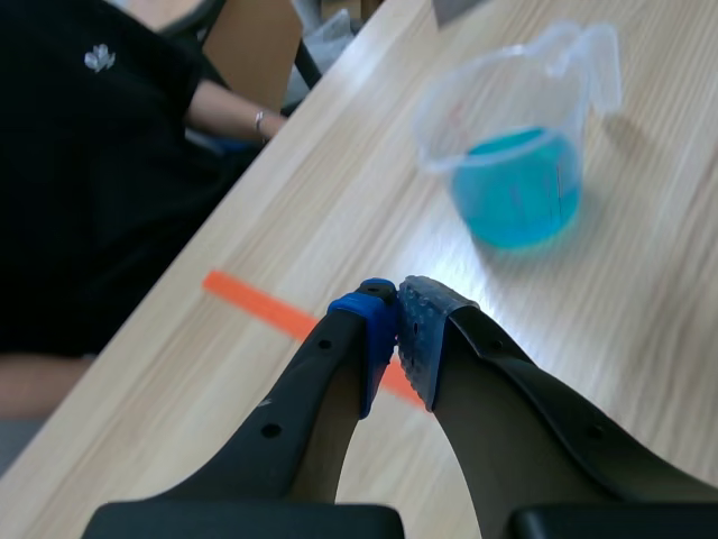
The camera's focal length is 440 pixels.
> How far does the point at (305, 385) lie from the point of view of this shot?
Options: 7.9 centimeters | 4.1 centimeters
7.9 centimeters
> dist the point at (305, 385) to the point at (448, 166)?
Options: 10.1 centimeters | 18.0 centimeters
18.0 centimeters
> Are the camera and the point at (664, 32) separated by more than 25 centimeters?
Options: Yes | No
Yes
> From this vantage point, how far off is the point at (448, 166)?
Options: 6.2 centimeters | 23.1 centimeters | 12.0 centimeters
23.1 centimeters
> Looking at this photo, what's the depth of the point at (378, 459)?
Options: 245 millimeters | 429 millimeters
245 millimeters
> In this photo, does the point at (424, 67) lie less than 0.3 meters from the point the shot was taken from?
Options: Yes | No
No
